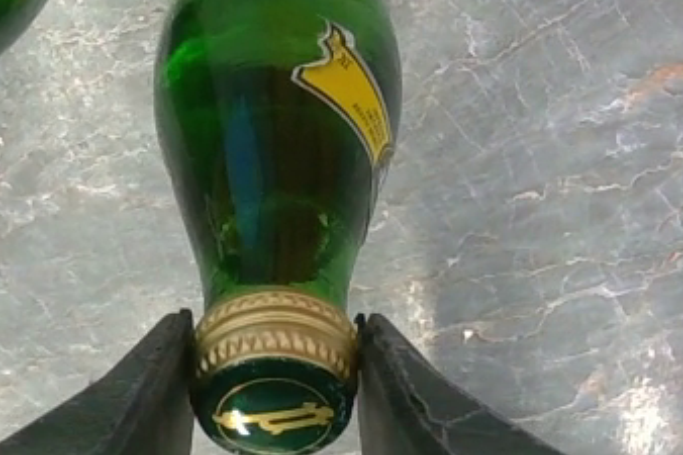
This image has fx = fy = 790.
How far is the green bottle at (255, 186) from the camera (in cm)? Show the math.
Physical span ≈ 4.3 cm
Edges: (174, 186), (378, 186)
Span in the image = 378 − 174 = 204 px
Depth = focal length × physical span ÷ span in the image = 790 × 4.3 ÷ 204 = 16.7 cm
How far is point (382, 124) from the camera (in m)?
0.175
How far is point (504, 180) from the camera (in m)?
0.318
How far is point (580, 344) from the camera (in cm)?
37.3
